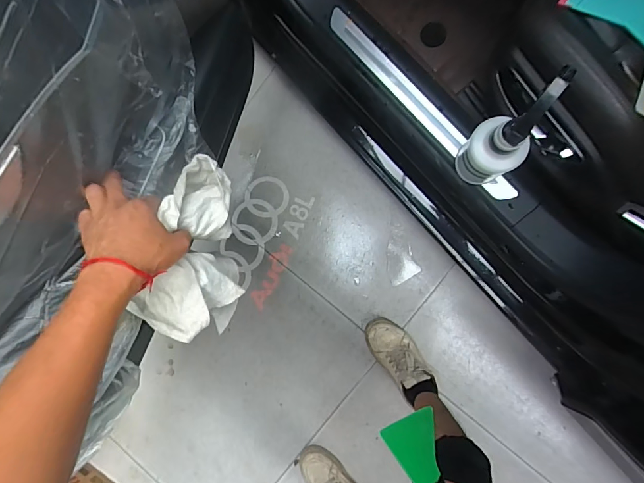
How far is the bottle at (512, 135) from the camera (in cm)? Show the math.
Opposite edges: (456, 154), (575, 74)
Physical size: about 21.0 cm
Size in the image = sqrt((575 - 456)^2 + (154 - 74)^2) = 143 px
Focal length: about 380 px
Depth = focal length * physical size / size in the image = 380 * 21.0 / 143 = 55.8 cm
